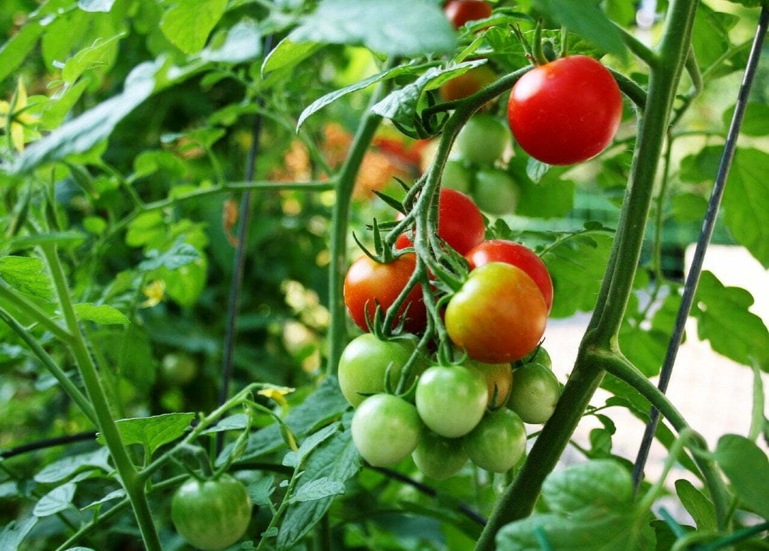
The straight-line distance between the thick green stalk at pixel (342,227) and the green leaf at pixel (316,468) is 15.2 cm.
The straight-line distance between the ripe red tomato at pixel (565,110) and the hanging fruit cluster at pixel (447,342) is 7.6 cm.
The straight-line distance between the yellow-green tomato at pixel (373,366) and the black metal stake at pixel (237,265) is 23.1 cm.
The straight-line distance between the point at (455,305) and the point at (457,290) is 0.6 cm.
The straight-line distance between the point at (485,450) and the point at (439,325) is 3.8 cm.
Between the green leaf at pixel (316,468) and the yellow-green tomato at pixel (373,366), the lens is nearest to the yellow-green tomato.
